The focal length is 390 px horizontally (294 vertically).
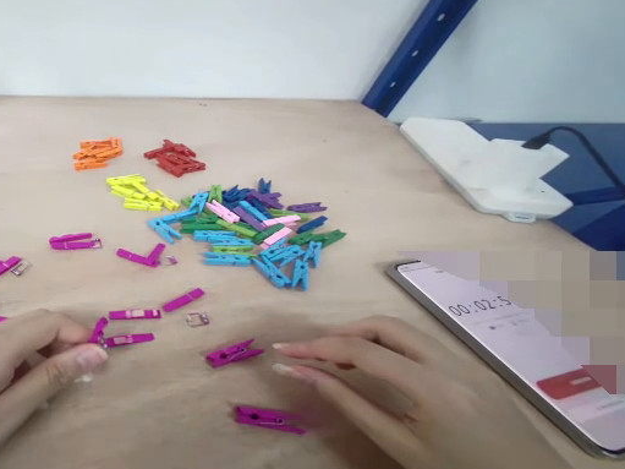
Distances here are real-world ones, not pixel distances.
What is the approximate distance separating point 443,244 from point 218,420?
0.290 meters

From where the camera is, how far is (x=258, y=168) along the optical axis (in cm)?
44.9

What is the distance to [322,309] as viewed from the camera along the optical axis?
324 mm

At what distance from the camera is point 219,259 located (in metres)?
0.320

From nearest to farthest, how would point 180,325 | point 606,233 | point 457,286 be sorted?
point 180,325 < point 457,286 < point 606,233

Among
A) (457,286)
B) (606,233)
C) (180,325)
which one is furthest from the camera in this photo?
(606,233)

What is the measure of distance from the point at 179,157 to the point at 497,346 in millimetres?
321

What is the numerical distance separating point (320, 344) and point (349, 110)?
1.805 ft

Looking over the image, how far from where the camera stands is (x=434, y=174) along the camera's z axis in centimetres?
56.7

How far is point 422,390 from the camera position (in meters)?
0.216

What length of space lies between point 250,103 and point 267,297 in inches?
17.22

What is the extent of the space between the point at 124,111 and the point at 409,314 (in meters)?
0.433

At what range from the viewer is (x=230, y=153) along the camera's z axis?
0.456 metres

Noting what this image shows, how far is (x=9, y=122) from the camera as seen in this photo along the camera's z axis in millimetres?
366

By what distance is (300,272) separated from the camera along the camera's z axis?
1.109ft

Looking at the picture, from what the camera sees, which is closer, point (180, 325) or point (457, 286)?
point (180, 325)

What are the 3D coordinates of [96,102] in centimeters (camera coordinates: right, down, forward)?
(-28.0, -24.6, 47.2)

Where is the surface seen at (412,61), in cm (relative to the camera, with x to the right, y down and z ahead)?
(13.5, -33.8, 67.4)

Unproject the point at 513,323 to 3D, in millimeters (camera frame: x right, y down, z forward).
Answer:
(122, 78, 371)

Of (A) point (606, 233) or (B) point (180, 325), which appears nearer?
(B) point (180, 325)

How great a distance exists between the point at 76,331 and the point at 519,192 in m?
0.469

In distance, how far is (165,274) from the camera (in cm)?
29.1
